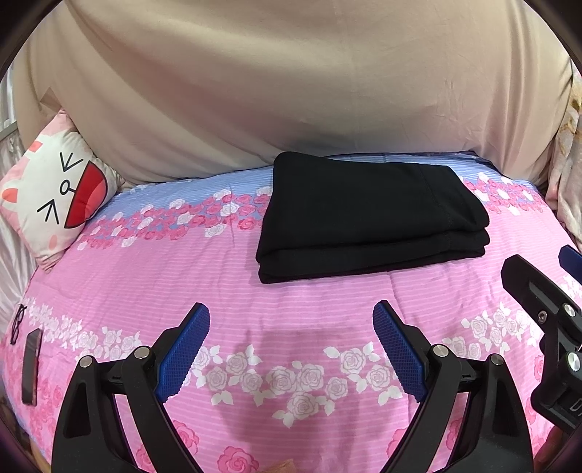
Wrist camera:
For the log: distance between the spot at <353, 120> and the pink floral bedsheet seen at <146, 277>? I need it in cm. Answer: 40.5 cm
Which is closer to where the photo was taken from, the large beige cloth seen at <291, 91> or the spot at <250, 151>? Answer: The large beige cloth seen at <291, 91>
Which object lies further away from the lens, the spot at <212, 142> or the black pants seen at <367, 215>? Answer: The spot at <212, 142>
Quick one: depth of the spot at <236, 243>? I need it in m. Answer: 0.305 m
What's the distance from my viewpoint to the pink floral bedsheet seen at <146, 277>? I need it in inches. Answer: 10.8 in
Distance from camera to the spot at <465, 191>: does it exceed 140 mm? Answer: Yes
